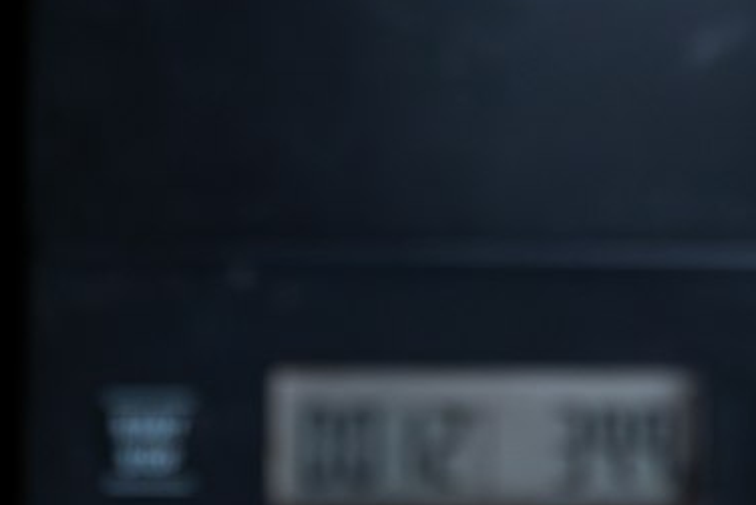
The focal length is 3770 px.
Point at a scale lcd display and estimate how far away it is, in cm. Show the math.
Location: (483, 441)
Endpoints: (268, 441), (698, 441)
Span in pixels = 698 − 268 = 430 px
Actual span ≈ 5.4 cm
Distance from the camera = focal length × actual span ÷ span in pixels = 3770 × 5.4 ÷ 430 = 47.3 cm
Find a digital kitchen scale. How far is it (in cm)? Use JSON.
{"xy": [471, 262], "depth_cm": 47.0}
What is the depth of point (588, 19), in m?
0.469
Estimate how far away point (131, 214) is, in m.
0.466
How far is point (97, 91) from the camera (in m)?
0.466
